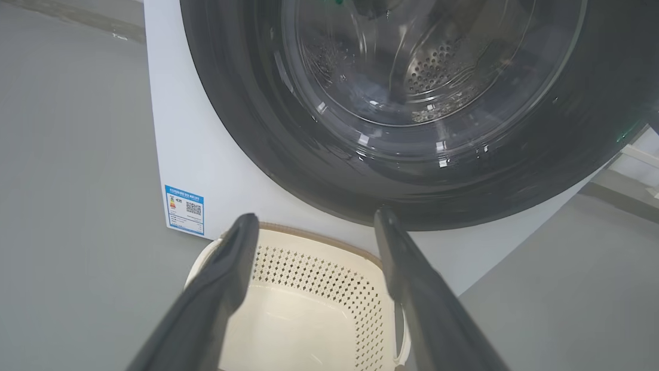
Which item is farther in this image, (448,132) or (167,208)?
(167,208)

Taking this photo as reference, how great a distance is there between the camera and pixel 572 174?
1.041 ft

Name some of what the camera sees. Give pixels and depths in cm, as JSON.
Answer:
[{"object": "blue energy sticker", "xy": [184, 209], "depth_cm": 49.8}, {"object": "washing machine", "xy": [181, 109], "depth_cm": 36.9}]

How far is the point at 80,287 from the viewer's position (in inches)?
17.45

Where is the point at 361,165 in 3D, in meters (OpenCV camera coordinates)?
(0.041, -0.026, 0.369)

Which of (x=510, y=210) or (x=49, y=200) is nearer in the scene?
(x=510, y=210)

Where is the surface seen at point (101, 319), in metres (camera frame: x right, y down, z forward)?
(-0.333, 0.197, 0.424)

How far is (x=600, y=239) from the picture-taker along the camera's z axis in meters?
0.948

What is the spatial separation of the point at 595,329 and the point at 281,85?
2.804 feet

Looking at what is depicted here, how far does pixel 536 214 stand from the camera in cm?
42.5

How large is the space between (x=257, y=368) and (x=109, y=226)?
1.191ft

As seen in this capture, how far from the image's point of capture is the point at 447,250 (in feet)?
1.604

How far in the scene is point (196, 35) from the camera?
0.281 meters

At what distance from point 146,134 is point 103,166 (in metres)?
0.128

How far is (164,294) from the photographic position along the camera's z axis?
0.473 metres

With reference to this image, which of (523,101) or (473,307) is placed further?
(473,307)

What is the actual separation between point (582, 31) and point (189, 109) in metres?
0.431

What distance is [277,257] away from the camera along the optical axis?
50.5 cm
